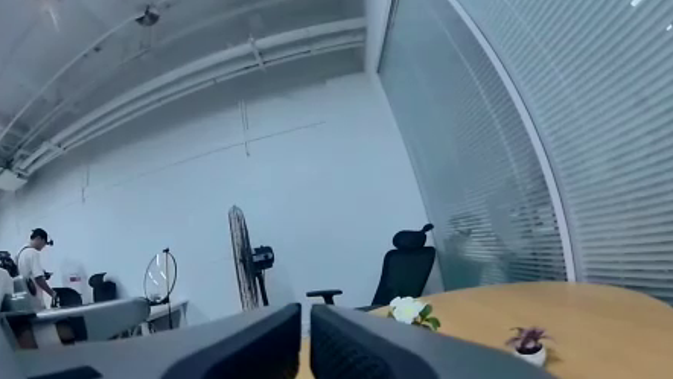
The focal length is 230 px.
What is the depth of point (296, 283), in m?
1.82
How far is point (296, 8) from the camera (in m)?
2.14
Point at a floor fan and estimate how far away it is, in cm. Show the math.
Pixel: (251, 262)
Edges: (235, 258), (272, 252)
Apparent size = √((272 − 235)² + (258 − 252)²) = 37 px
True size ≈ 26.1 cm
Distance from the camera = focal length × true size / apparent size = 230 × 26.1 / 37 = 162.2 cm
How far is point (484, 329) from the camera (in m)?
0.46
